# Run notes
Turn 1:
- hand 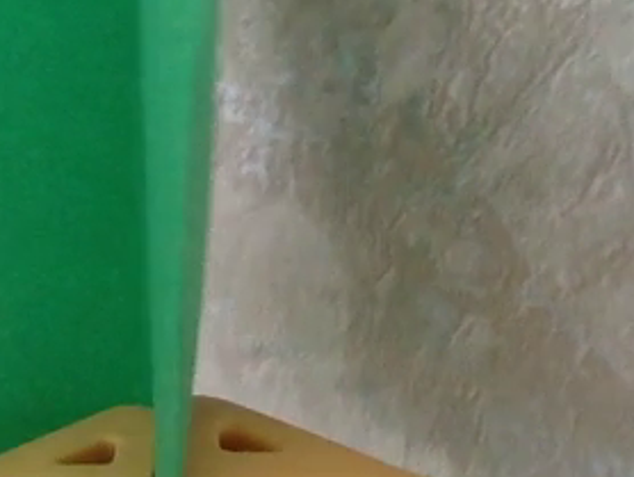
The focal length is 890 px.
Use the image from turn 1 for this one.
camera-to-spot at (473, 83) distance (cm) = 10.0
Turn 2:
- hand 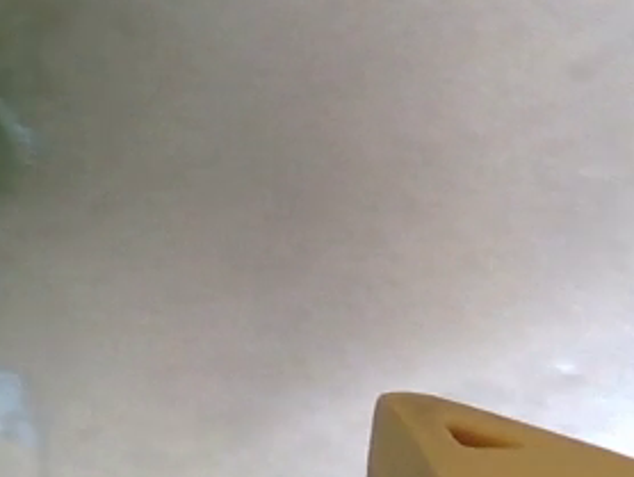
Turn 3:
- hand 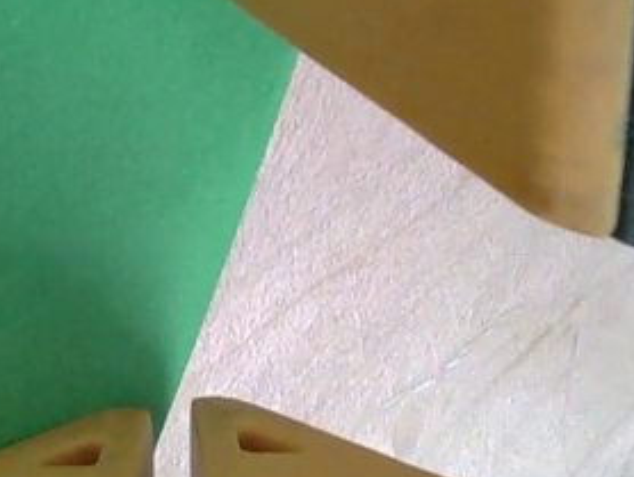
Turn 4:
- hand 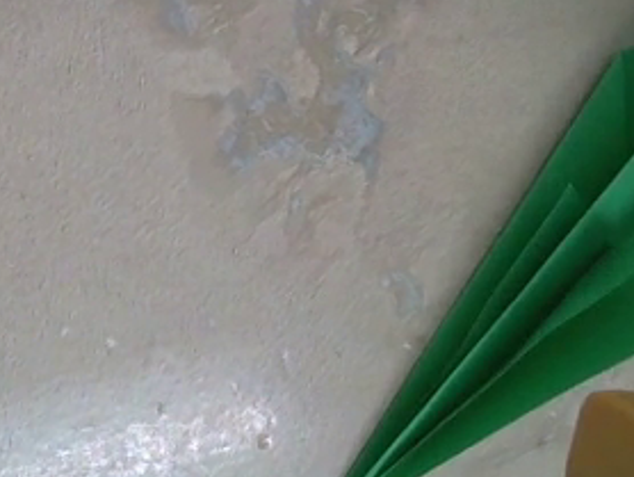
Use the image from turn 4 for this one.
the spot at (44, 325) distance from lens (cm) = 17.1
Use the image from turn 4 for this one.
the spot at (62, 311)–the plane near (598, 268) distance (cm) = 14.6
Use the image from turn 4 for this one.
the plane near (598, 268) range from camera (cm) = 25.2
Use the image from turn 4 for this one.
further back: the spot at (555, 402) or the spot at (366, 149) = spot at (555, 402)
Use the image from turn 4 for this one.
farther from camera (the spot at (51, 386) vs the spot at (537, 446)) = spot at (537, 446)
